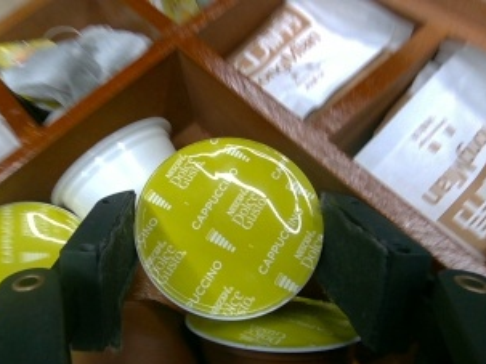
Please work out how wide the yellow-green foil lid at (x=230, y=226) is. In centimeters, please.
4.5 cm.
